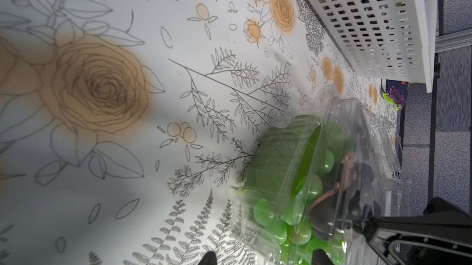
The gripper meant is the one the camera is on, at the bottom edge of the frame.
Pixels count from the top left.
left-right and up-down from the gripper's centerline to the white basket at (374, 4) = 4.2 inches to the right / 4.4 inches up.
